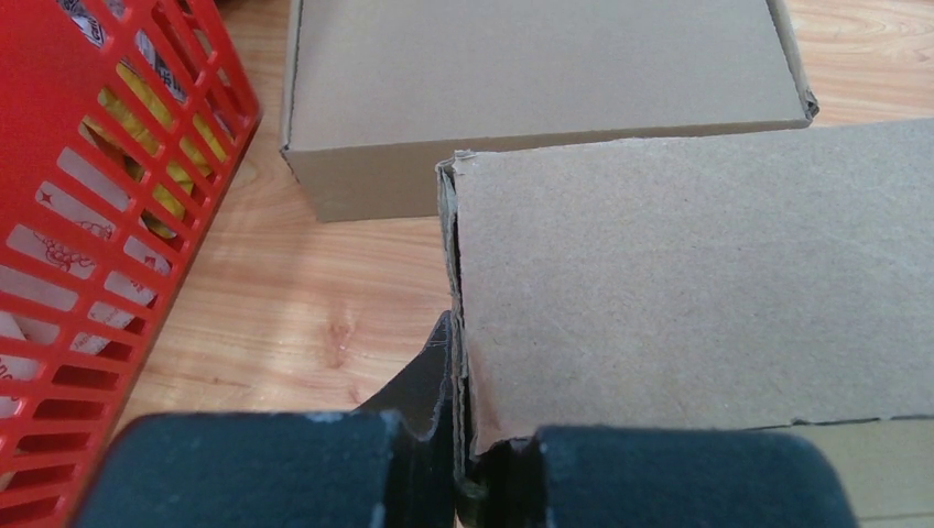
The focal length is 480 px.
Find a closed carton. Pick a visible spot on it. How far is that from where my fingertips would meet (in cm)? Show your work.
Where the fingertips would meet: pixel (470, 324), depth ≈ 14.9 cm
Closed carton: pixel (540, 100), depth ≈ 23.6 cm
Ahead = object depth - fingertip depth = 23.6 - 14.9 = 8.7 cm
Right of the fingertips ≈ 3.4 cm
Down from the fingertips ≈ -10.1 cm
Total distance = √(ahead² + right² + down²) = √(8.7² + 3.4² + (-10.1)²) = 13.8 cm
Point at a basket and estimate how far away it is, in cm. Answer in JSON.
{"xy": [98, 219], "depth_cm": 20.0}
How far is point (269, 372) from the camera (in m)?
0.257
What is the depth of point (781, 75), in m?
0.235
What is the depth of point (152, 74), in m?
0.205
